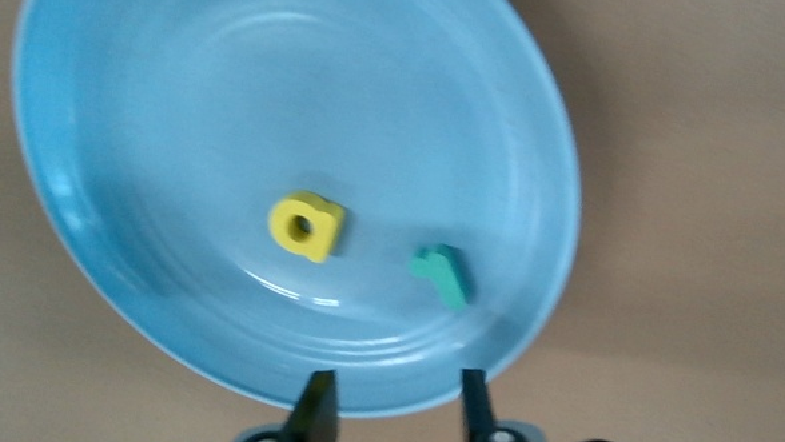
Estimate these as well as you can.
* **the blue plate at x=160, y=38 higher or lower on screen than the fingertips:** higher
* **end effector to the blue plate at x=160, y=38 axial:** 0.8 inches
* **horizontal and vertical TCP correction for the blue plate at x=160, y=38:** left: 3.2 inches / up: 4.6 inches
